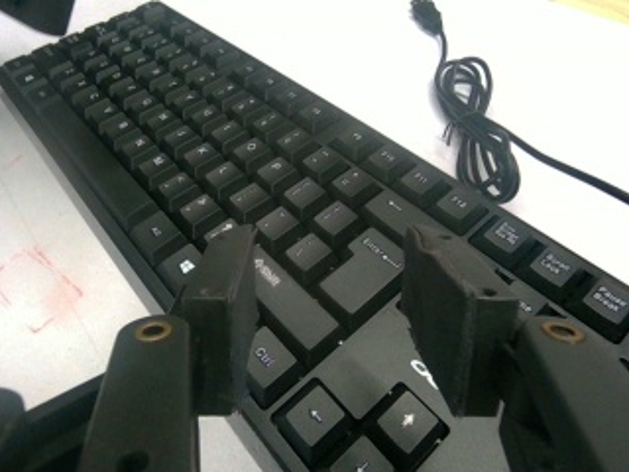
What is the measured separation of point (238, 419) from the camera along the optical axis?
136mm

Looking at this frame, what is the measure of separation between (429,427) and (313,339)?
0.043m

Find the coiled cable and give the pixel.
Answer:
(474, 128)

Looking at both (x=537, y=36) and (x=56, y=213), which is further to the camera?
(x=537, y=36)

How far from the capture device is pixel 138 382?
0.057m

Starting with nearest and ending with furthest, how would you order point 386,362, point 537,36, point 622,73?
point 386,362
point 622,73
point 537,36

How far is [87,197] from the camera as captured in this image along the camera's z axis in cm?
19.2

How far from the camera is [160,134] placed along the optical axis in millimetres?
211

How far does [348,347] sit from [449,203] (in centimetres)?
7.3

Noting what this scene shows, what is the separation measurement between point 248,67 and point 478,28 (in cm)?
18.0

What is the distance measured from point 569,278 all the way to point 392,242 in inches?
2.40

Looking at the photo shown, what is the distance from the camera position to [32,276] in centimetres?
18.1

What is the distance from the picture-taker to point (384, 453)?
4.85 inches

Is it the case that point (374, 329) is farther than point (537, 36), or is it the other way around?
point (537, 36)

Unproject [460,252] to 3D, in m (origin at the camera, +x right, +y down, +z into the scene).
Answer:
(0.029, 0.003, 0.088)

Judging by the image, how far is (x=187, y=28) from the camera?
0.904ft

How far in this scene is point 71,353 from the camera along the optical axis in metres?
0.159

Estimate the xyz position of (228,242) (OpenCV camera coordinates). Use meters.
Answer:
(-0.018, 0.001, 0.091)
